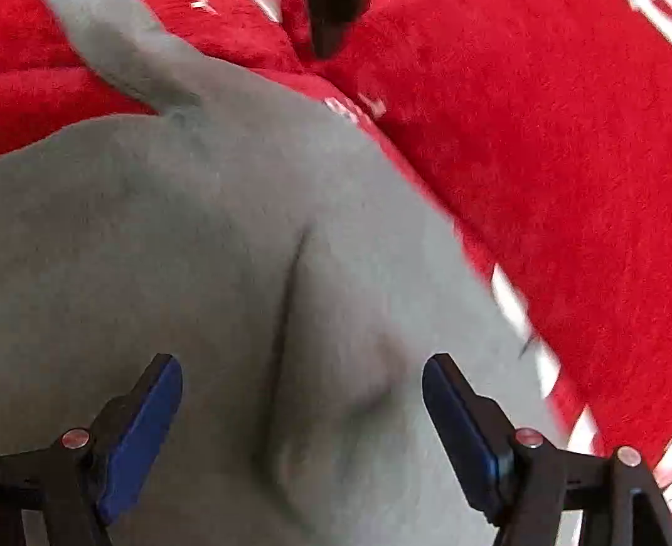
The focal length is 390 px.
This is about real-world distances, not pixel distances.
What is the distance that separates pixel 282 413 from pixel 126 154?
0.12 m

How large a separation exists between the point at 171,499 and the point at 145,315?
0.06 m

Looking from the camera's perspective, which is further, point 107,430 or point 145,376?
point 145,376

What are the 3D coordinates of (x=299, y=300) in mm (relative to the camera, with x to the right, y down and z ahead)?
(-14, 11, 151)

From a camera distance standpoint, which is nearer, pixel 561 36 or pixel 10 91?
pixel 10 91

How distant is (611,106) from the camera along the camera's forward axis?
0.776ft

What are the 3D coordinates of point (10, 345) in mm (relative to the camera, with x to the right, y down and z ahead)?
(-102, 25, 89)

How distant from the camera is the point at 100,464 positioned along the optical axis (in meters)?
0.06

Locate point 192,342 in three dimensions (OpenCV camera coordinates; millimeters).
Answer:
(-49, 24, 126)

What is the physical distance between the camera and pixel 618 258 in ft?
0.88

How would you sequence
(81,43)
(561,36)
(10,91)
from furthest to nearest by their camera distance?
(561,36)
(81,43)
(10,91)

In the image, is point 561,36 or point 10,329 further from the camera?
point 561,36

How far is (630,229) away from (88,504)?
36.7cm

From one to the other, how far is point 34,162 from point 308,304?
0.13 meters

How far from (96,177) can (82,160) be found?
0.036ft

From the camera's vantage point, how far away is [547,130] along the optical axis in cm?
27.1

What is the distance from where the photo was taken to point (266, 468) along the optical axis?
11.9cm

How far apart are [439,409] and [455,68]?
298mm

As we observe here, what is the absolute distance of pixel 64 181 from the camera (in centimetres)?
12.1

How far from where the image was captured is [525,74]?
26.5 cm

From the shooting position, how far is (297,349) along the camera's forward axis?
0.14 meters

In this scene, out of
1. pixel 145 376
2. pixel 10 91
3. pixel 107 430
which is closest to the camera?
pixel 107 430

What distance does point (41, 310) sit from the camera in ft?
0.33
